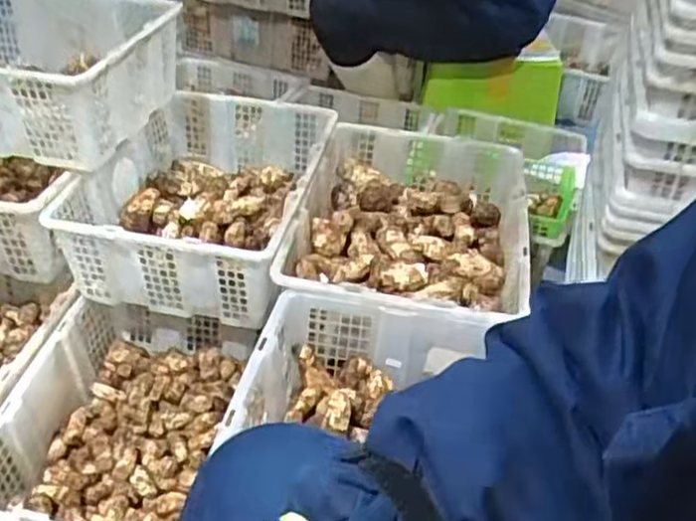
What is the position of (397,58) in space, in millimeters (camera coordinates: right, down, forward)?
(100, -413, 1462)

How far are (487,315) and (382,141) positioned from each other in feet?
1.410

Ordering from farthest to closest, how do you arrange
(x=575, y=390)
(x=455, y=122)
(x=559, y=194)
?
(x=455, y=122), (x=559, y=194), (x=575, y=390)

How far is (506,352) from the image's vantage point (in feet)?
1.315

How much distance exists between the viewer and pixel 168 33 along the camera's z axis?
110.2 centimetres

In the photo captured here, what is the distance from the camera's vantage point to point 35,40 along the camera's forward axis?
1.186m

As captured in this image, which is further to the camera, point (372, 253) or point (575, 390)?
point (372, 253)

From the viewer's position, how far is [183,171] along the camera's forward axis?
1.214 meters

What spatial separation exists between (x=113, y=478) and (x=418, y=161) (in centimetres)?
71.7

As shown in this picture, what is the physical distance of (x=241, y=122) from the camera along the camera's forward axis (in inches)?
49.51

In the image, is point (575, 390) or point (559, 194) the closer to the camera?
point (575, 390)

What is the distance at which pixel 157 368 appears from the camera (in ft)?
3.722

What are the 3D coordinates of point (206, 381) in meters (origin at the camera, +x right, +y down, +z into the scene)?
(-0.224, 0.191, 1.132)

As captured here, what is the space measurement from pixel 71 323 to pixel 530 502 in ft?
2.737

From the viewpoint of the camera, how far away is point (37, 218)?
968mm

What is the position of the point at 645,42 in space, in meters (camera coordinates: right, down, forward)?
(0.369, -0.270, 0.888)

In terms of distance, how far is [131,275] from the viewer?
102.2 cm

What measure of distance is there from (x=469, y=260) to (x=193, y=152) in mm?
566

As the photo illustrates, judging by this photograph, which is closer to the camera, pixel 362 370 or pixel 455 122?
pixel 362 370

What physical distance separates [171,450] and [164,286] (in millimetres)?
236

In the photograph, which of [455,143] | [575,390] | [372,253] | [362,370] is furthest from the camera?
[455,143]

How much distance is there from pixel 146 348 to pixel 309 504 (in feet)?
3.006

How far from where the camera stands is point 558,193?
4.755 ft
